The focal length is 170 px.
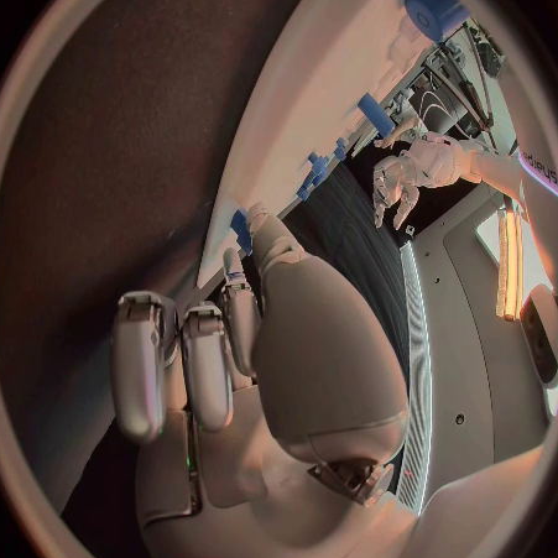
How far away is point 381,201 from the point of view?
0.999 feet

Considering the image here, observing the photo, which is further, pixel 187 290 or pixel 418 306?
pixel 418 306

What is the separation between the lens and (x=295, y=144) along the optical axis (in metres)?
0.084

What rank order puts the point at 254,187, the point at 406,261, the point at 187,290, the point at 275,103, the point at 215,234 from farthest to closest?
1. the point at 406,261
2. the point at 187,290
3. the point at 215,234
4. the point at 254,187
5. the point at 275,103

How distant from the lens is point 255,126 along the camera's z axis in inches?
2.43

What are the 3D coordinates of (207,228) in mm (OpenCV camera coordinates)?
(-51, -29, 111)

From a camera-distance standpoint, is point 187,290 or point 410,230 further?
point 410,230

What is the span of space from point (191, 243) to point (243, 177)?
0.173 ft

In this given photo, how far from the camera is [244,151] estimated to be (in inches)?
2.78

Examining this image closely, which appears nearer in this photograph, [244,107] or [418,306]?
[244,107]

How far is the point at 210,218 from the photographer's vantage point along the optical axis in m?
0.104

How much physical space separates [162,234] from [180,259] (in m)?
0.035

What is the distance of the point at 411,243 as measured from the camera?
7.606 ft

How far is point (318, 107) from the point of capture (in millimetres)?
68

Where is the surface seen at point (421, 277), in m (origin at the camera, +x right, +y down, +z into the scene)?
(1.928, -0.029, 1.785)

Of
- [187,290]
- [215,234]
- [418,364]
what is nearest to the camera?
[215,234]

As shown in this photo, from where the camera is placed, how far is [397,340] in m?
1.251

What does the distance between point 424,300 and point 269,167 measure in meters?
2.317

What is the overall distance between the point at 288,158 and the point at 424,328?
2.074 meters

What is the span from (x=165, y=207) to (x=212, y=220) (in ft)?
0.147

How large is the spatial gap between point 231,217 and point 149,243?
0.219ft

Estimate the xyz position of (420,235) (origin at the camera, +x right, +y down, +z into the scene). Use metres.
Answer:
(2.363, -0.600, 2.187)

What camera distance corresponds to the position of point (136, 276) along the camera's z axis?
6.8cm
